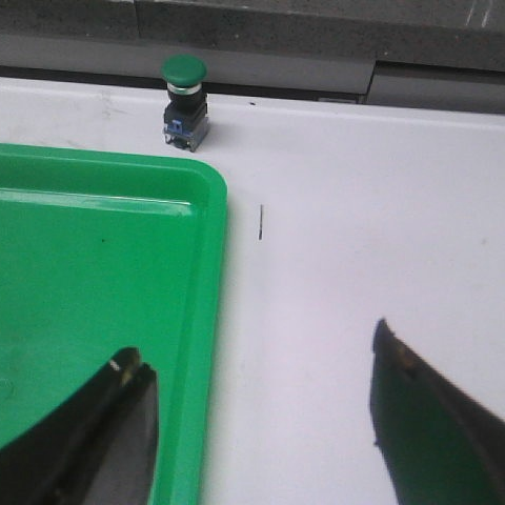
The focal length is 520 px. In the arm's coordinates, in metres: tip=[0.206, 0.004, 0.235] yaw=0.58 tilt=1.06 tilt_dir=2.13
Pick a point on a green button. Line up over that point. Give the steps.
Green button: pixel (184, 71)
Spot straight below the gripper: below the image
Gap right in the image ≈ -0.054 m
Gap up in the image ≈ 0.330 m
Image right, in the arm's axes = (cos(yaw), sin(yaw)) = (cos(0.58), sin(0.58)) = (0.836, 0.548)
Image up, in the arm's axes = (-sin(yaw), cos(yaw)) = (-0.548, 0.836)
Move = gap right × image right + gap up × image up = -0.054 × (0.836, 0.548) + 0.330 × (-0.548, 0.836) = (-0.226, 0.246) m
Target = tip + move = (0.206, 0.004) + (-0.226, 0.246) = (-0.020, 0.250) m
Distance to move = √((-0.226)² + 0.246²) = 0.334 m
Lined up before moving (within 0.02 m)? 0.334 ≥ 0.02, so no
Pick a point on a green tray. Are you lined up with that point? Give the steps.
Green tray: pixel (62, 257)
Spot straight below the gripper: below the image
Gap right in the image ≈ -0.140 m
Gap up in the image ≈ 0.193 m
Image right, in the arm's axes = (cos(yaw), sin(yaw)) = (cos(0.58), sin(0.58)) = (0.836, 0.548)
Image up, in the arm's axes = (-sin(yaw), cos(yaw)) = (-0.548, 0.836)
Move = gap right × image right + gap up × image up = -0.140 × (0.836, 0.548) + 0.193 × (-0.548, 0.836) = (-0.223, 0.085) m
Target = tip + move = (0.206, 0.004) + (-0.223, 0.085) = (-0.017, 0.089) m
Distance to move = √((-0.223)² + 0.085²) = 0.239 m
Lined up (within 0.02 m)? 0.239 ≥ 0.02, so no
